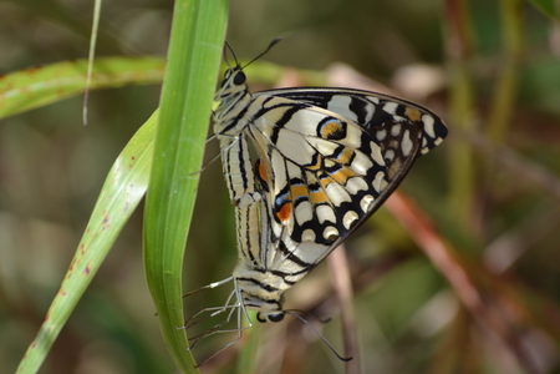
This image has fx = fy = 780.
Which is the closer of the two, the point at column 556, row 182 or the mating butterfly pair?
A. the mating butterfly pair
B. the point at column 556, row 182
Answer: A
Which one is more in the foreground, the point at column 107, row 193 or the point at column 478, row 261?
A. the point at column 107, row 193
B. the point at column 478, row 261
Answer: A
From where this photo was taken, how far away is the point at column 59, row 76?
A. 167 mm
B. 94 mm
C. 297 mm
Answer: A
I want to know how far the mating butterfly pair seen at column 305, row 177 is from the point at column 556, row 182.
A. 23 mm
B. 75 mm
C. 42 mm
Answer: B
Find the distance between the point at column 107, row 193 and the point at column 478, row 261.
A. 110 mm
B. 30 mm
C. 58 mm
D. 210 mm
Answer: A
